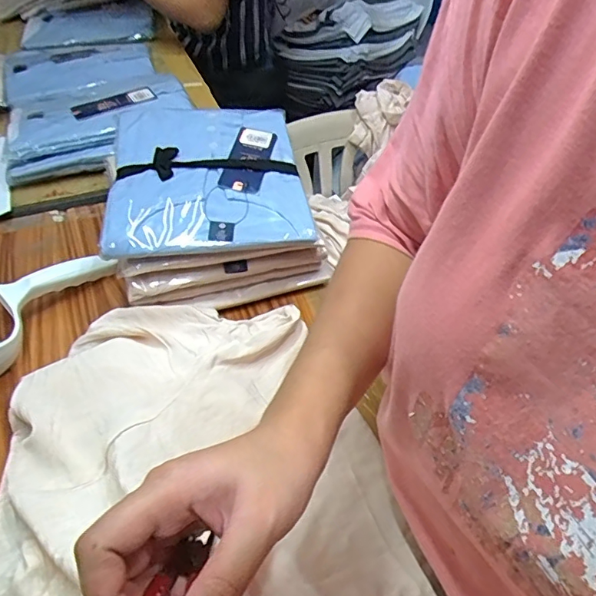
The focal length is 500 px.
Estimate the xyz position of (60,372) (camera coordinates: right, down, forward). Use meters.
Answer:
(-0.222, 0.070, 0.471)

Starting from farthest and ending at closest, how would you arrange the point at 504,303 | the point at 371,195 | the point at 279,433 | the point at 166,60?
the point at 166,60 → the point at 371,195 → the point at 279,433 → the point at 504,303

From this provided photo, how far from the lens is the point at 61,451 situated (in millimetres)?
420

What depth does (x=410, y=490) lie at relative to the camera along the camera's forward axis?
351 mm

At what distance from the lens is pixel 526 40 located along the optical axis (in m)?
0.202

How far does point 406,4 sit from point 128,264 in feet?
5.577

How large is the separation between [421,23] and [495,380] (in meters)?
1.887

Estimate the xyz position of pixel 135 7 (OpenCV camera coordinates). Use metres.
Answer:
(-0.347, -0.622, 1.067)

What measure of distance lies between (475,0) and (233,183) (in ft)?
1.121

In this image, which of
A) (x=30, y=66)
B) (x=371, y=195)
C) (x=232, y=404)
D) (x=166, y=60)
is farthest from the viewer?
(x=166, y=60)

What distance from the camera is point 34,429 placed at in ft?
1.390

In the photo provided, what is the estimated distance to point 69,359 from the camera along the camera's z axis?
0.485 meters

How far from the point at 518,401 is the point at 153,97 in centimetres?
71.6

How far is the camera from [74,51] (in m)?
0.942

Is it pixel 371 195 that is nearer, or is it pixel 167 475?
pixel 167 475

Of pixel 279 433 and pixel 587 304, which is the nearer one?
pixel 587 304

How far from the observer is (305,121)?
1.030m

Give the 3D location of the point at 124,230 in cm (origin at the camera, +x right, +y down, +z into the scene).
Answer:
(-17.2, -6.7, 49.7)

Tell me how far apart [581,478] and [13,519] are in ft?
1.358

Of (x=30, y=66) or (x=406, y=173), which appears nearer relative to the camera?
(x=406, y=173)

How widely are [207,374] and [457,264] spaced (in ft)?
0.974

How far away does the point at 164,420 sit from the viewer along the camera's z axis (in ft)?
1.419

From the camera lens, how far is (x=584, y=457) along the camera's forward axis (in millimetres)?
196
